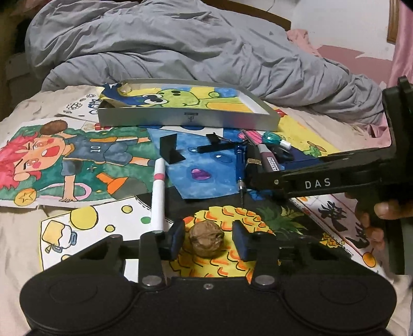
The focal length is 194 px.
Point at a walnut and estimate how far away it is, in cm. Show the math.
Pixel: (206, 241)
Endpoints: (189, 243), (224, 235)
Size in pixels = sqrt((224 - 189)^2 + (243 - 235)^2) = 36 px
Physical size: about 2.6 cm
Depth = focal length * physical size / size in pixels = 194 * 2.6 / 36 = 14.0 cm
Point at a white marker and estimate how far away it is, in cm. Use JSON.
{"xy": [158, 196], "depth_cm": 18.1}
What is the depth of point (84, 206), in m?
0.161
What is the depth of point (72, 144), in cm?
24.2
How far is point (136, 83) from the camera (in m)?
0.473
